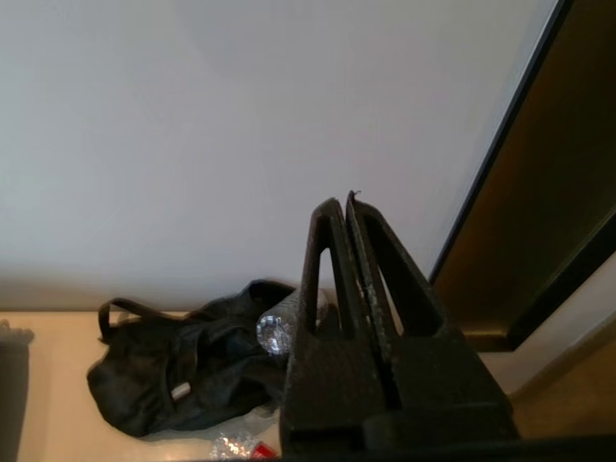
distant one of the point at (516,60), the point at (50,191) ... The point at (50,191).
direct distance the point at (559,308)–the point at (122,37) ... 93.5 centimetres.
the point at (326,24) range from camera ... 41.6 centimetres.
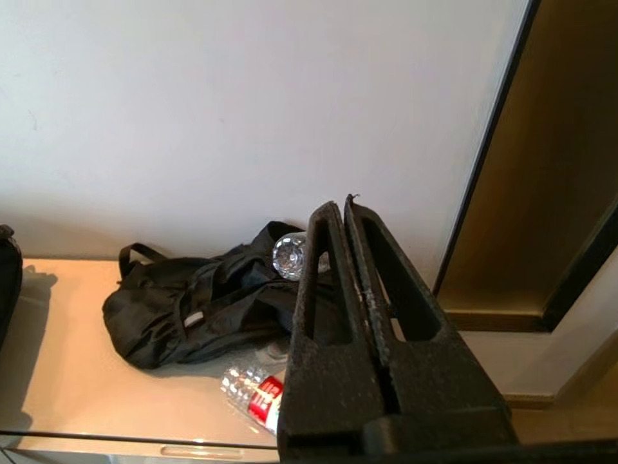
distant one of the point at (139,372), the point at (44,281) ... The point at (44,281).
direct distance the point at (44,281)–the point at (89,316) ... 15.1 centimetres.
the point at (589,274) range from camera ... 84.0 centimetres.
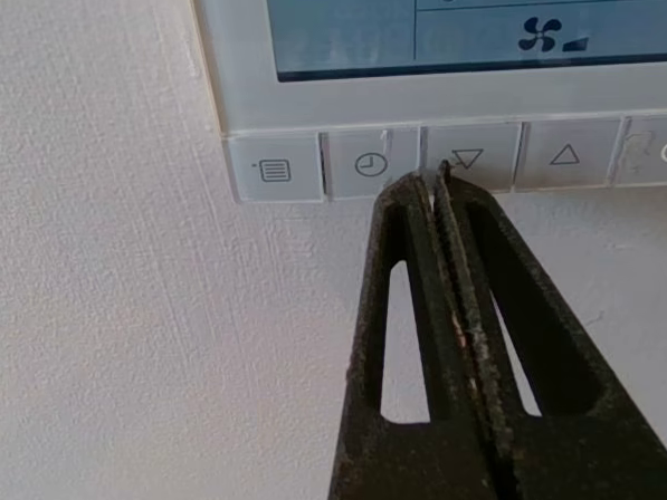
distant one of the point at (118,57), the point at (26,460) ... The point at (26,460).
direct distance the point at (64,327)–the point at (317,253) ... 6.4 centimetres.
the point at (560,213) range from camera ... 15.1 centimetres.
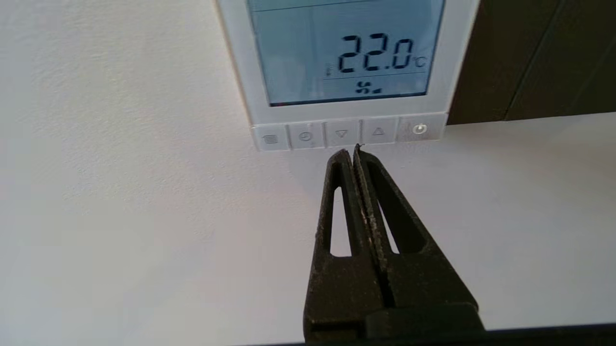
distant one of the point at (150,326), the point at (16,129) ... The point at (150,326).
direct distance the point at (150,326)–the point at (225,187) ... 22.3 centimetres.
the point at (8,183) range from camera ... 17.9 centimetres.
